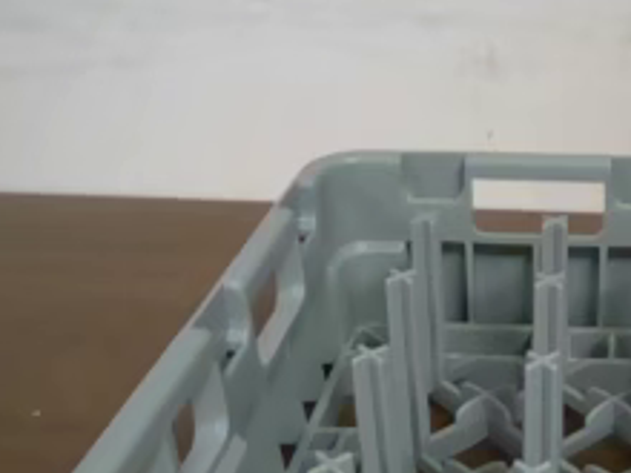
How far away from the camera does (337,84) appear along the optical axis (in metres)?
0.62

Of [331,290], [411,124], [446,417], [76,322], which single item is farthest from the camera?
[411,124]

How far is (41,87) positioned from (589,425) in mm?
465

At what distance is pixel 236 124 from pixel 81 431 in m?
0.27

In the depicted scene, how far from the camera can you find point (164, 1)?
637mm

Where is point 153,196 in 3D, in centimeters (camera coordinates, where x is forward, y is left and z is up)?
(69.8, 10.7, 2.6)

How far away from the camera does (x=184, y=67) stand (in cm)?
65.1

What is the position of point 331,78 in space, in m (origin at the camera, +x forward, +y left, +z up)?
(0.625, -0.013, 0.101)

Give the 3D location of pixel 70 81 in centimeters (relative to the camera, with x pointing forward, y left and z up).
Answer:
(67.9, 15.5, 10.0)

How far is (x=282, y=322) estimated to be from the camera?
0.37 metres

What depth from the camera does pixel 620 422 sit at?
0.36 meters

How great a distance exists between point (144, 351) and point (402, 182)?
6.45 inches

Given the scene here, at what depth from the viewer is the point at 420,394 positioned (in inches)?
14.74

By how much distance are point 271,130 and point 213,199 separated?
69 millimetres

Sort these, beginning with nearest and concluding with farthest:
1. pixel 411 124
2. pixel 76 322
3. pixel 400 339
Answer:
pixel 400 339
pixel 76 322
pixel 411 124

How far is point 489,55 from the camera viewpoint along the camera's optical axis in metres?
0.59

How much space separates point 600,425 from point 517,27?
296 millimetres

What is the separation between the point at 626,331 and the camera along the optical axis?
16.63 inches

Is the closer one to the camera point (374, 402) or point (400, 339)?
point (374, 402)

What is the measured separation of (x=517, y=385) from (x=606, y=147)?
0.798 feet

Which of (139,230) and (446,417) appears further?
(139,230)

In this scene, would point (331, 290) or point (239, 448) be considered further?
point (331, 290)

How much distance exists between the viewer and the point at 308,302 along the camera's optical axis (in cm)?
40.3
